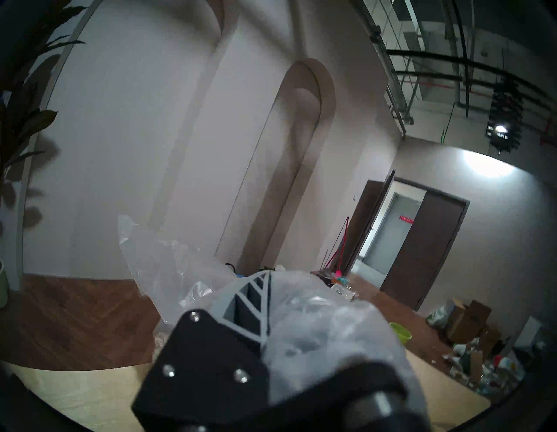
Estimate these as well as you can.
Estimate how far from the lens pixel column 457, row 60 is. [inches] Roughly 58.3 in.
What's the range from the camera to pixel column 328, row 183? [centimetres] Roughly 241.9 cm.
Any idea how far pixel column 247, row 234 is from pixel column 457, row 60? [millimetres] Roughly 2646 mm.
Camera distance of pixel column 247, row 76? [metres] Roughly 1.326 m.
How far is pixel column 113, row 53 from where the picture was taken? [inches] Roughly 36.2 in.
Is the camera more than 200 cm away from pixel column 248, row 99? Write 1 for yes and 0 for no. 0
